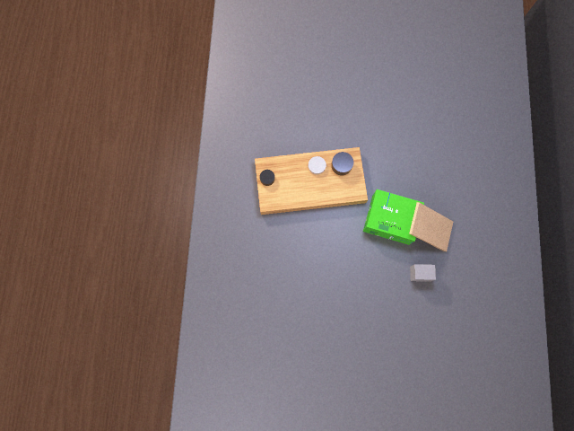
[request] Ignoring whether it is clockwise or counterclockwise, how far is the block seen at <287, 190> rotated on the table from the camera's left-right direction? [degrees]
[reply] ~7°
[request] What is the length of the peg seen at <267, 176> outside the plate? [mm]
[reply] ~12 mm
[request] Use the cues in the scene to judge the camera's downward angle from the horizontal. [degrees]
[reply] ~77°
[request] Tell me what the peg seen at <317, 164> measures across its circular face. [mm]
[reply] ~33 mm
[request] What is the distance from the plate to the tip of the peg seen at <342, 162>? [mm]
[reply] ~19 mm
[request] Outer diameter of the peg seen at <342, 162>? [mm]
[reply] ~40 mm
